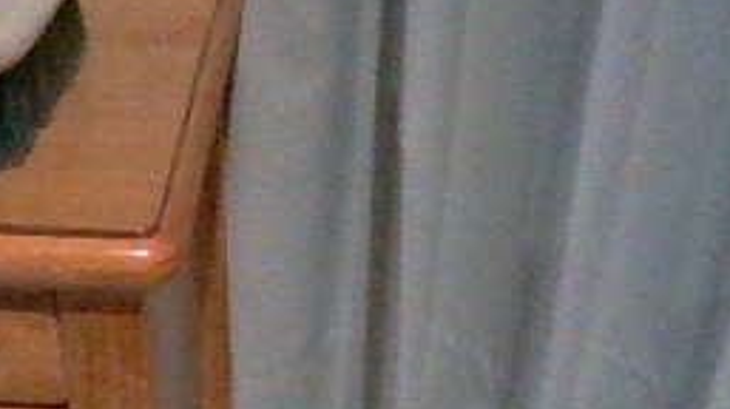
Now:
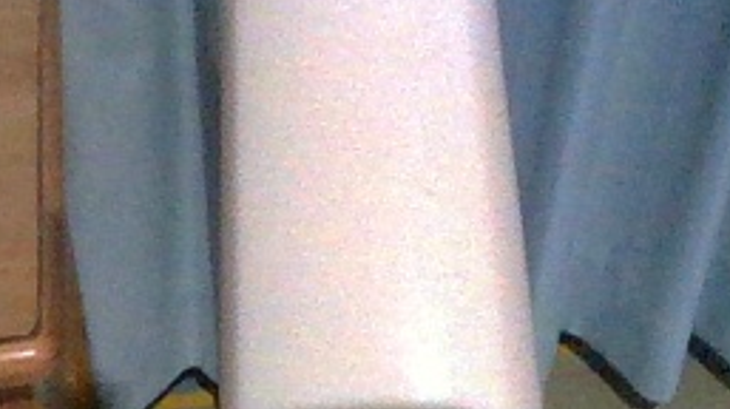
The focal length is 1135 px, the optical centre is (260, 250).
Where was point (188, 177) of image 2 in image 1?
[354, 207]
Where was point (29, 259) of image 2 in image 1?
[165, 181]
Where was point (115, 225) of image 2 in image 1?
[273, 248]
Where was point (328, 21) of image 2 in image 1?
moved
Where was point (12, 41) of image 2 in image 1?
[190, 16]
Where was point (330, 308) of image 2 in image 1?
moved
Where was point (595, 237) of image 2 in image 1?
out of view
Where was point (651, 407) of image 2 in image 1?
out of view
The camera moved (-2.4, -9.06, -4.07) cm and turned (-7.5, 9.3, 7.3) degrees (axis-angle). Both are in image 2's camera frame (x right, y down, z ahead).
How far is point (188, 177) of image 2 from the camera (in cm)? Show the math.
In image 1: (354, 207)
Lens distortion: small
With the camera's turn undone = (354, 207) rotated by (7.5, -9.3, -7.3) degrees = (154, 57)
Disparity in y = 57 - 177 = -120 px
Pixels from centre = 57 - 250 = -193 px
Depth = (focal length * move down - pixels from centre * move ahead) / disparity = (1135 * (-9.06) - (-193) * (-4.07)) / (-120) = (-10283.1 - 785.51) / (-120) = -11068.61 / (-120) = 92.2 cm
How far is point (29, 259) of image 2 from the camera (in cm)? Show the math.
In image 1: (165, 181)
Lens distortion: small
With the camera's turn undone = (165, 181) rotated by (7.5, -9.3, -7.3) degrees = (-46, 51)
Disparity in y = 51 - 259 = -208 px
Pixels from centre = 51 - 250 = -199 px
Depth = (focal length * move down - pixels from centre * move ahead) / disparity = (1135 * (-9.06) - (-199) * (-4.07)) / (-208) = (-10283.1 - 809.93) / (-208) = -11093.03 / (-208) = 53.3 cm
